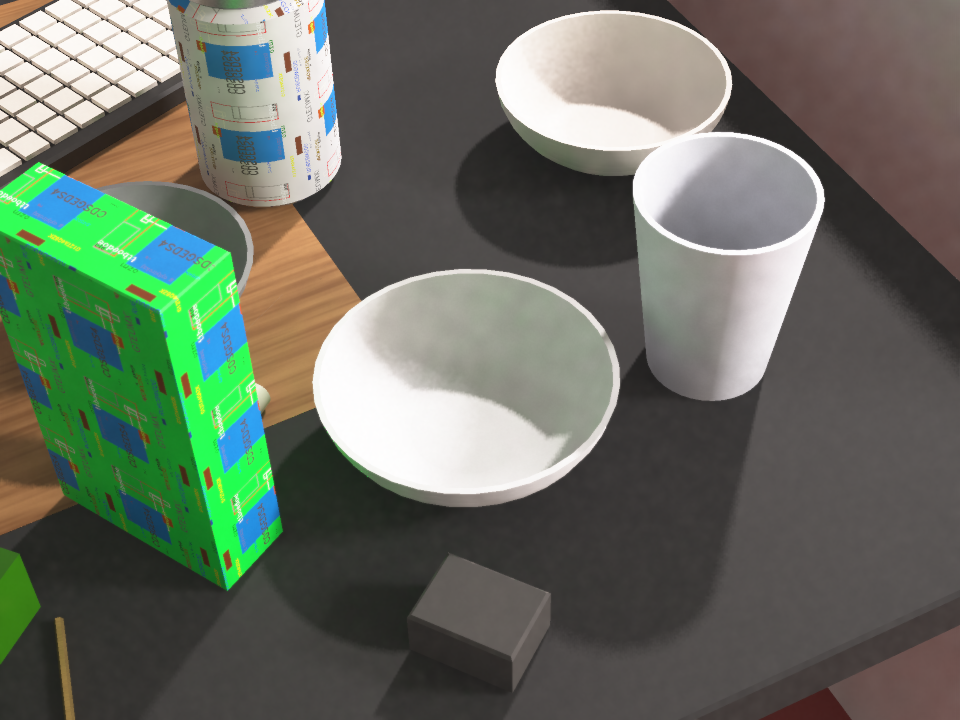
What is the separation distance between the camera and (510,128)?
33.64 inches

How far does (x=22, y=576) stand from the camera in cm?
61.4

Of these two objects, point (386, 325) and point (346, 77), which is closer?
point (386, 325)

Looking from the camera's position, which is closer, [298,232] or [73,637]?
[73,637]

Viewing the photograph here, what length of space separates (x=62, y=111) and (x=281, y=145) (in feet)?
0.506

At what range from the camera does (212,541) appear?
61.3cm

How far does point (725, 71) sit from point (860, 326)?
17.0 cm

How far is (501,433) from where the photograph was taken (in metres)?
0.690

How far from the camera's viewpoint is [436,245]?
2.581 ft

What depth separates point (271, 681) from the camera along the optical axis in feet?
1.991

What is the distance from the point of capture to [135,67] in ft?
2.880

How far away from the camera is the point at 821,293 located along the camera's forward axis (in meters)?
0.757

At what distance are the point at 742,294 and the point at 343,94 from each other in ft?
1.082

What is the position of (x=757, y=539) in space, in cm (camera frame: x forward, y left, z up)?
(65.1, -12.1, -7.8)

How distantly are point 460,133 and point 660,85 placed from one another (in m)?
0.119

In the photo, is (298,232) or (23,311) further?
(298,232)

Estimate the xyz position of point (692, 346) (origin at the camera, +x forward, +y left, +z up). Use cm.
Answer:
(67.8, -9.6, 0.6)
